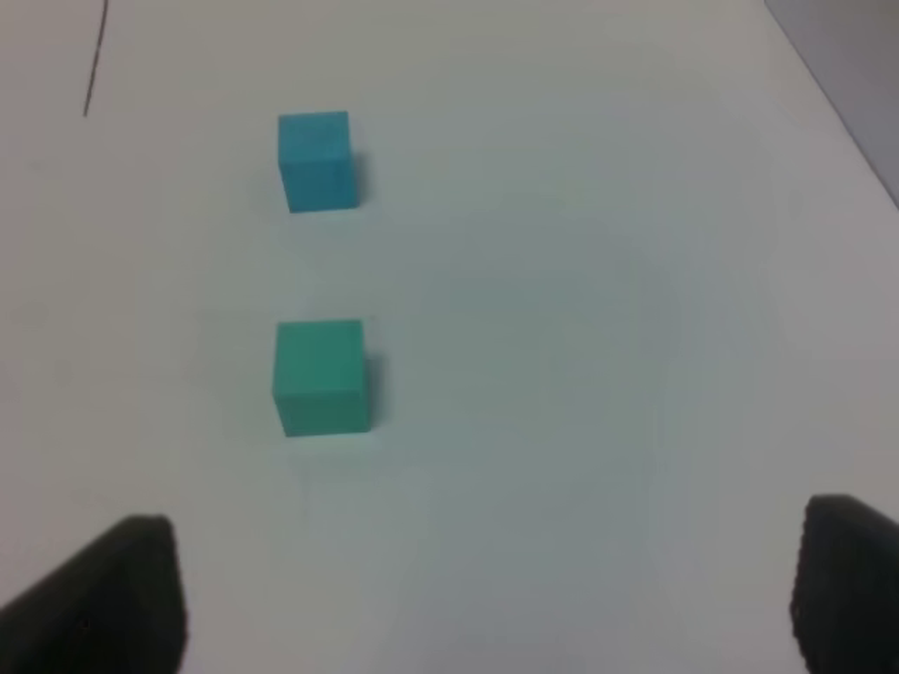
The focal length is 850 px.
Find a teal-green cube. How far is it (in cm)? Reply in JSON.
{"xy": [320, 377], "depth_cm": 38.3}
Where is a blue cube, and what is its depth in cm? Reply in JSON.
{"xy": [316, 160], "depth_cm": 47.3}
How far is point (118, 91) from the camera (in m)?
0.58
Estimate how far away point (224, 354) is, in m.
0.44
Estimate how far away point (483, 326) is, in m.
0.46
